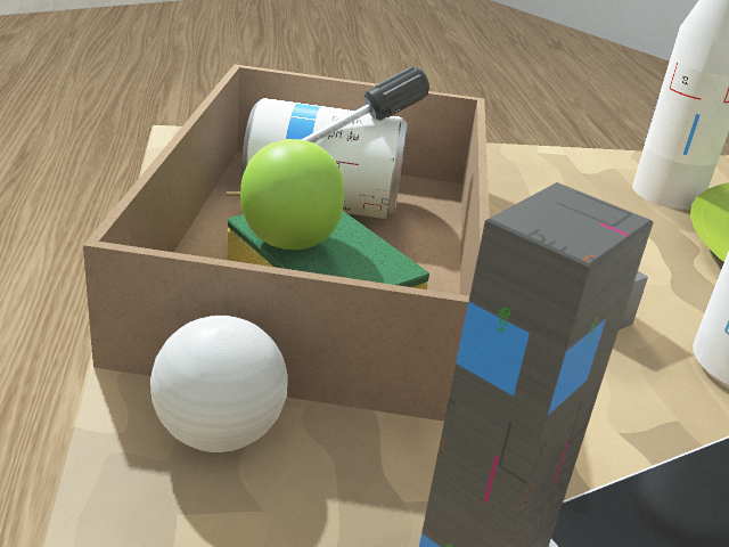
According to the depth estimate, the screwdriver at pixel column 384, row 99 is 0.56 metres from the camera.
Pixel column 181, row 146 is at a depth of 0.52 metres.
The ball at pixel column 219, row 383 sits 0.36 metres from the camera.
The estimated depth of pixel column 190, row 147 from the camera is 0.55 metres.
